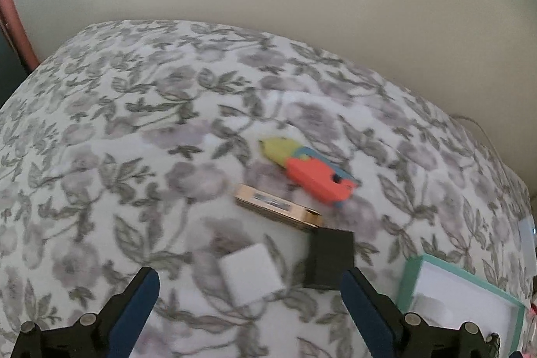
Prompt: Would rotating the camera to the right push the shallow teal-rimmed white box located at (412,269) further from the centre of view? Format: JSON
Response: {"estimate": "no"}

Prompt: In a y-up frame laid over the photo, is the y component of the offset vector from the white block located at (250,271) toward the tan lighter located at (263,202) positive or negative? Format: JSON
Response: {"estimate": "positive"}

